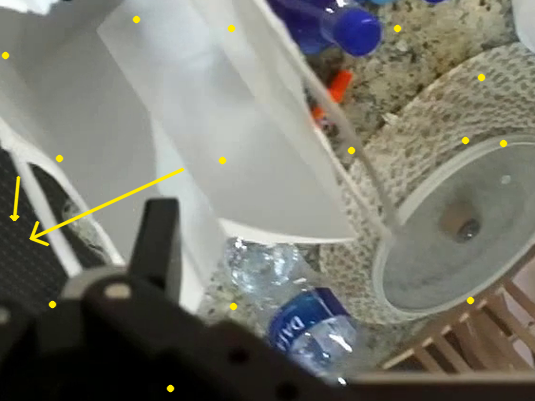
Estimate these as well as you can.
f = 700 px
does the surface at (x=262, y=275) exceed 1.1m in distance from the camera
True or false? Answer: False
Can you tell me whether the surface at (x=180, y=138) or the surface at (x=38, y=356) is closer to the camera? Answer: The surface at (x=38, y=356) is in front.
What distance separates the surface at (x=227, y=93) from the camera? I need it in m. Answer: It's about 0.399m away.
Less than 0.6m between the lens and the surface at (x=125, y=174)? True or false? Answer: True
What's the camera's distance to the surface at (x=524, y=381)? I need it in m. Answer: 0.100m, roughly.
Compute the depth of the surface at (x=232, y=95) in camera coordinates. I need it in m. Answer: It's roughly 0.396m from the lens.
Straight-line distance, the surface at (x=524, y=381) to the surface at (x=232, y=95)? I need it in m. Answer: ~0.313m
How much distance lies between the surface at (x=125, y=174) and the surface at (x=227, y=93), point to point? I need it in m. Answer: Roughly 0.075m.
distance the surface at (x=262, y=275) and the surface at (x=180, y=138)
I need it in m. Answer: Roughly 0.252m.
